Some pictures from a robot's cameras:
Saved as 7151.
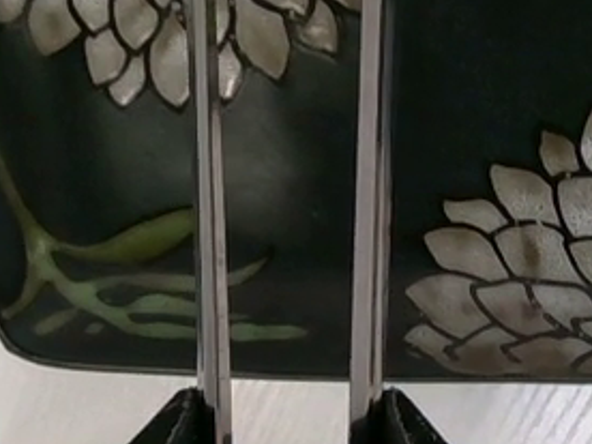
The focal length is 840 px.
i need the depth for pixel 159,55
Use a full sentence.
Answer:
From the viewpoint of this photo, pixel 159,55 is 22.3 cm away.
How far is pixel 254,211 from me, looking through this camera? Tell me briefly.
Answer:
From the lens, pixel 254,211 is about 22.6 cm away.
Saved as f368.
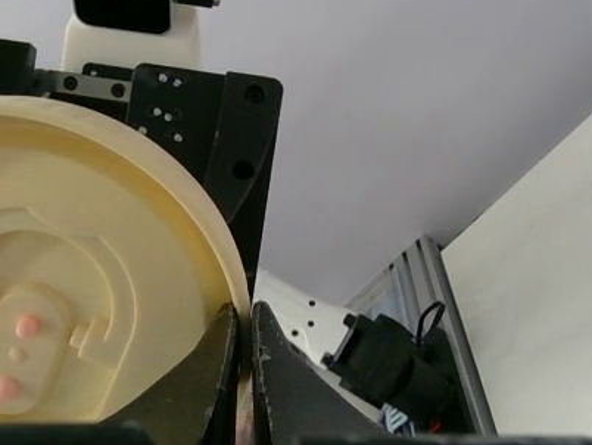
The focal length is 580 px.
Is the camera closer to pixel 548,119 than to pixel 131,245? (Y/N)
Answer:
N
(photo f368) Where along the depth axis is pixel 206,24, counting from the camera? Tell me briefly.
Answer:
The camera depth at pixel 206,24 is 75.3 cm.
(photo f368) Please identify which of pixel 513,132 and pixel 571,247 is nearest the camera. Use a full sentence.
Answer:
Of pixel 513,132 and pixel 571,247, the lower depth value goes to pixel 571,247.
